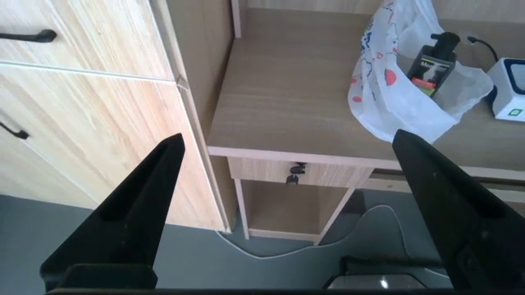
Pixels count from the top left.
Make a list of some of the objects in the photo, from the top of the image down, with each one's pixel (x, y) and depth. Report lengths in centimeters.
wooden cabinet: [113, 36], 36.3 cm
white electronic device: [508, 74], 50.9 cm
white plastic bag: [381, 97], 47.4 cm
wooden cabinet: [293, 144], 48.6 cm
wooden cabinet: [24, 173], 85.3 cm

